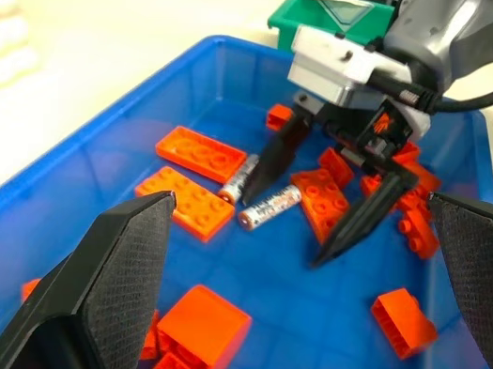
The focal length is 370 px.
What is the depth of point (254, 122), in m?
0.328
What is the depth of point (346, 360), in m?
0.188
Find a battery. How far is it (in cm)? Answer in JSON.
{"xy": [273, 206], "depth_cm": 24.5}
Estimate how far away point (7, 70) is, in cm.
33.0
